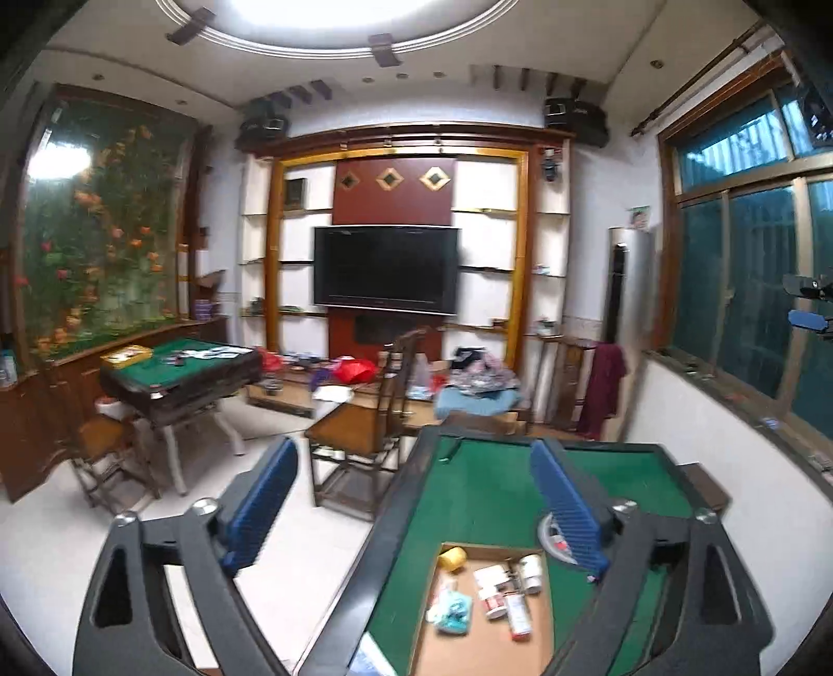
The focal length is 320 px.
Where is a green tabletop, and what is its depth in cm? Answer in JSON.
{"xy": [489, 484], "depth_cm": 79.6}
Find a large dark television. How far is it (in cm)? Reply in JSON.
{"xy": [385, 271], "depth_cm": 255.2}
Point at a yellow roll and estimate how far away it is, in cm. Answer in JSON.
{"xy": [452, 559], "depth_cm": 50.6}
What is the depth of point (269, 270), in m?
2.833
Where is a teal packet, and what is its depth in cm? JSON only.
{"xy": [454, 613], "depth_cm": 38.8}
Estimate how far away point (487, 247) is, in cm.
246.7
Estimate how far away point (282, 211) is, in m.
2.746
